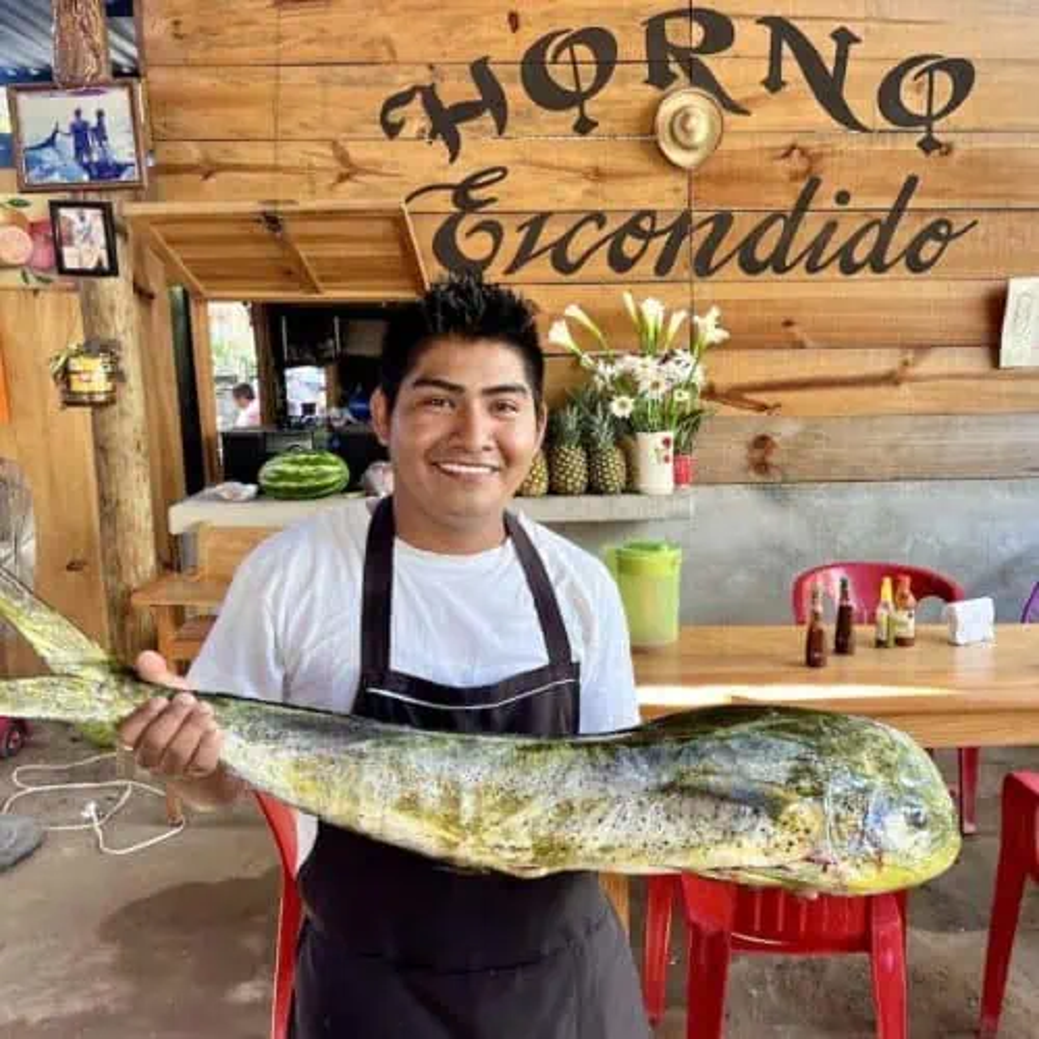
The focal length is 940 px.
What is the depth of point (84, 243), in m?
4.027
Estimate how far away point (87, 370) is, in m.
3.979
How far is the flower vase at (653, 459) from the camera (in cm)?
439.1
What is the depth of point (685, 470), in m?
4.621
